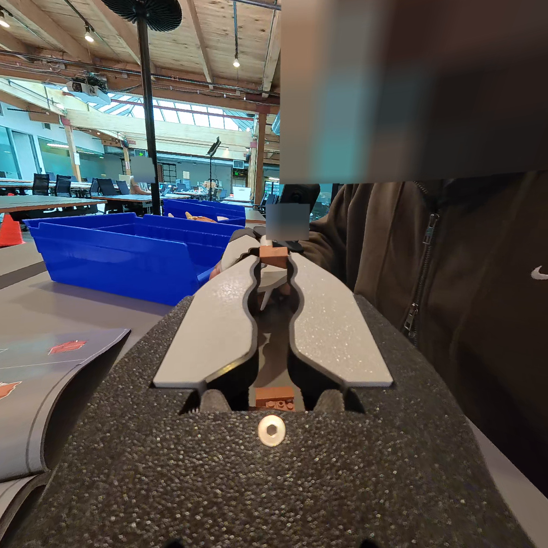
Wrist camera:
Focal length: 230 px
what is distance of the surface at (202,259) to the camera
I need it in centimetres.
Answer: 51.8 centimetres
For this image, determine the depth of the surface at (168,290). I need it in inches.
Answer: 13.2 inches
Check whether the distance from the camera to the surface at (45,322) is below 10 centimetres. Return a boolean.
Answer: false
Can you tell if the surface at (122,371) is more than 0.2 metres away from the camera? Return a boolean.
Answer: false
